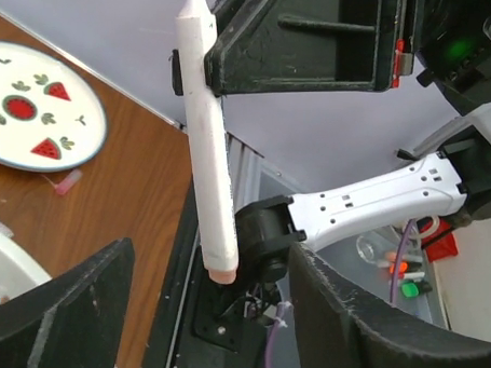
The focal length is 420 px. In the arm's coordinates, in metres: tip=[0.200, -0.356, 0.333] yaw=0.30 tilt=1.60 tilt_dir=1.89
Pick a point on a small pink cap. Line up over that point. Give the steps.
Small pink cap: at (66, 182)
Where the gripper would land: (209, 249)
Error right in the picture ≈ -0.019 m
Error up in the picture ≈ 0.270 m
Picture right, in the arm's axes = (cos(yaw), sin(yaw)) = (cos(0.30), sin(0.30)) = (0.955, 0.296)
Picture up, in the arm's axes = (-sin(yaw), cos(yaw)) = (-0.296, 0.955)
Move = error right · picture right + error up · picture up = -0.019 · (0.955, 0.296) + 0.270 · (-0.296, 0.955) = (-0.098, 0.252) m
Goal = tip + move = (0.200, -0.356) + (-0.098, 0.252) = (0.102, -0.104) m
Length of the move = √((-0.098)² + 0.252²) = 0.270 m
Lined up before moving (within 0.02 m)? 0.270 ≥ 0.02, so no
